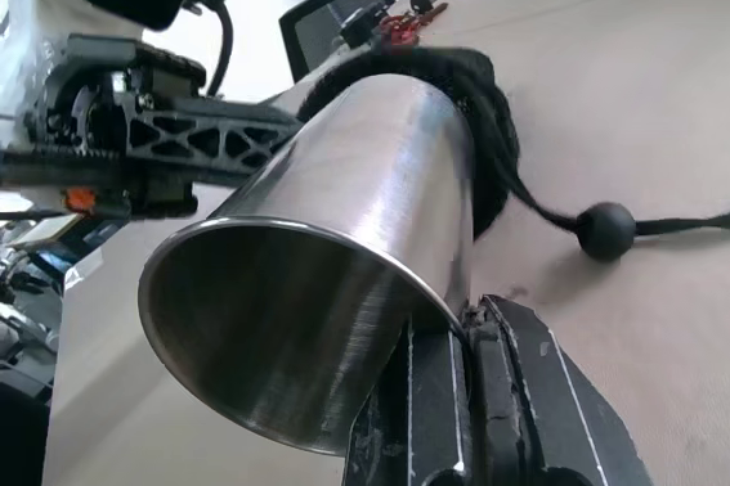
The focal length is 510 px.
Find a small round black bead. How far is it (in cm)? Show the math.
Location: (605, 229)
Endpoints: (581, 248), (630, 215)
Span in pixels = sqrt((630 - 581)**2 + (248 - 215)**2) = 59 px
Actual span ~ 1.6 cm
Distance from the camera = focal length * actual span / span in pixels = 510 * 1.6 / 59 = 13.8 cm
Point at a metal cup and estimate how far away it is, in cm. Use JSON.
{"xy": [339, 216], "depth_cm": 7.4}
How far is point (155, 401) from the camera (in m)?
0.247
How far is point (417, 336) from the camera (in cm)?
7.5
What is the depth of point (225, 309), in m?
0.102
